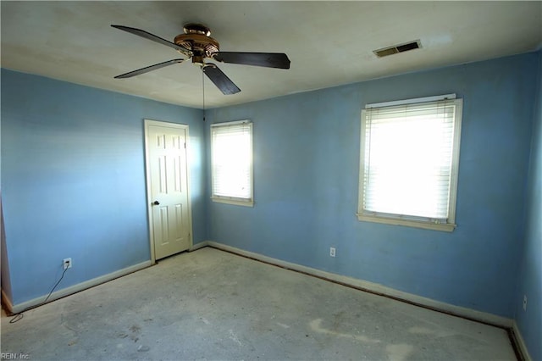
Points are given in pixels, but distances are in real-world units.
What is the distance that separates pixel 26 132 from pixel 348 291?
12.6ft

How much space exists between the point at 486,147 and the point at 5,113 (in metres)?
4.53

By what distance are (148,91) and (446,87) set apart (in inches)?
133

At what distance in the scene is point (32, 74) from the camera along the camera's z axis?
2525 mm

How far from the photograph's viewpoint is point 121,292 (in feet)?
9.51

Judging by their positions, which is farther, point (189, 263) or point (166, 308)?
point (189, 263)

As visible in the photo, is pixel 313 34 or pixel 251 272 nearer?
pixel 313 34

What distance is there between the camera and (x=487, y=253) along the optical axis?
2311 millimetres

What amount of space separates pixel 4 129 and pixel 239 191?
2700 mm

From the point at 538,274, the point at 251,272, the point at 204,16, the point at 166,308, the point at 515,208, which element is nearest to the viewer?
the point at 204,16

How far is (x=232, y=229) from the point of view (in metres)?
4.16

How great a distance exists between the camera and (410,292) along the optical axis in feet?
8.85

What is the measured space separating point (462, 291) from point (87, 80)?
178 inches

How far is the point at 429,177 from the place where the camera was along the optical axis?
2494 millimetres

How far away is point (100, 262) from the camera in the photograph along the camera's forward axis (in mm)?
3137

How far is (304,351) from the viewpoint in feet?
6.56

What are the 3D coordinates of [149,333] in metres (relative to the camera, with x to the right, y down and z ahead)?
(-1.08, 1.36, 2.21)

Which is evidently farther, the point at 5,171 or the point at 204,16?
the point at 5,171

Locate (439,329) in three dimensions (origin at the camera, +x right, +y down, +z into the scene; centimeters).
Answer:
(152, 134, 224)

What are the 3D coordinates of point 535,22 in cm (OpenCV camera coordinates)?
(169, -101, 158)

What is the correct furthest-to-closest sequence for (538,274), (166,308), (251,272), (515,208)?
(251,272)
(166,308)
(515,208)
(538,274)

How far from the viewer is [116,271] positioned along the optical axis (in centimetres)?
330

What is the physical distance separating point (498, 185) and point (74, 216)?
4406 mm
